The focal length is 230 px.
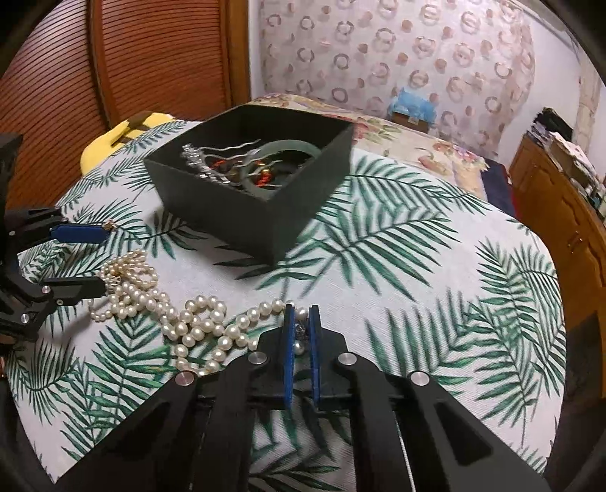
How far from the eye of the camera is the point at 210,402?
0.061 m

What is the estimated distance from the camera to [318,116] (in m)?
0.181

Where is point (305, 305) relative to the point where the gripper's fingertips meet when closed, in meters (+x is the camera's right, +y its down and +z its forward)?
(0.001, -0.007, 0.007)

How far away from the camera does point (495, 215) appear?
0.190 meters

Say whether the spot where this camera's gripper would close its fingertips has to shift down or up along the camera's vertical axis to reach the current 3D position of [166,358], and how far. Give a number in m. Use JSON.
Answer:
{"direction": "down", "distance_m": 0.025}

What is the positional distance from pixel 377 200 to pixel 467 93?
1934 mm

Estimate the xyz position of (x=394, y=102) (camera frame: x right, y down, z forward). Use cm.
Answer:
(75.1, -123.6, 147.9)

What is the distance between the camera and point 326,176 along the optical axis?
163mm

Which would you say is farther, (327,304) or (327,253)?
(327,253)

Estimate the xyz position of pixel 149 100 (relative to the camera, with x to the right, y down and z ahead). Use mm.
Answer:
(-632, -645, 653)

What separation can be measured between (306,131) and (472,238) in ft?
0.601

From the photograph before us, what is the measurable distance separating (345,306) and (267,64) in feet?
7.733

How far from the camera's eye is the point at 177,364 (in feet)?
0.360

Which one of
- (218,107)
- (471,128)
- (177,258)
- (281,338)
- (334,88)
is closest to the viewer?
(281,338)

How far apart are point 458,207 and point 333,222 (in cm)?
13.7

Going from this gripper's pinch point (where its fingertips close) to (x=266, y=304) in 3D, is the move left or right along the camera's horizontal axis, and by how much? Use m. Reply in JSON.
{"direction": "left", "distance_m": 0.022}

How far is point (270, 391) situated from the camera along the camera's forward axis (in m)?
0.065

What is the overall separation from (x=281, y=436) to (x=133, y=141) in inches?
19.07

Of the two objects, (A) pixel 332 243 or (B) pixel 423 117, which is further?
(B) pixel 423 117

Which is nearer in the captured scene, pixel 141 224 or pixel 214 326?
pixel 214 326

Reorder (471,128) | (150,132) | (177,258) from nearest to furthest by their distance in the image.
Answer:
1. (177,258)
2. (150,132)
3. (471,128)

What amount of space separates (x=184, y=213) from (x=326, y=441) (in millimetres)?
184

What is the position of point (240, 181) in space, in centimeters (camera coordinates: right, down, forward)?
(-4.9, -5.9, 17.6)

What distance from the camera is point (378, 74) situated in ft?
4.501

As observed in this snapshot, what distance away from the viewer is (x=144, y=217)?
7.25 inches

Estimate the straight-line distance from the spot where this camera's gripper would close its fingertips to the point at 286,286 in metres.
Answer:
0.025

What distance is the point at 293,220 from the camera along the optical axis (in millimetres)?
144
